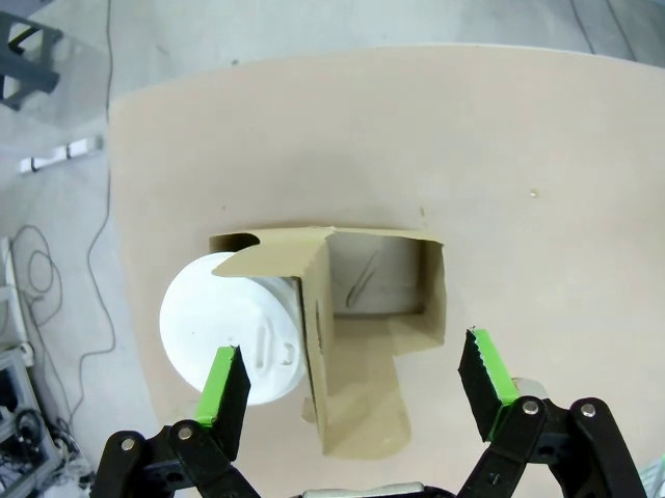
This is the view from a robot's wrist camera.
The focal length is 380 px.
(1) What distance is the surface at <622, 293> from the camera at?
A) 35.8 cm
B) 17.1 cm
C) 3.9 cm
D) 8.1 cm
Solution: A)
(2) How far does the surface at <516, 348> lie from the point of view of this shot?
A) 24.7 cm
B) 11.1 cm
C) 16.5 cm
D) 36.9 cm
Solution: D)
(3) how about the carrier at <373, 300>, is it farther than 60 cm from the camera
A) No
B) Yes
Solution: A)
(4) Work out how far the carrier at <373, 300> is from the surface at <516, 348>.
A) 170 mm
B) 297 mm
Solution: A)
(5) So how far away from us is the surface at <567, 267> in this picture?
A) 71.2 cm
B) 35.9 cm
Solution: B)
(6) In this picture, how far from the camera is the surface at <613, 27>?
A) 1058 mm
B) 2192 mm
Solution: A)
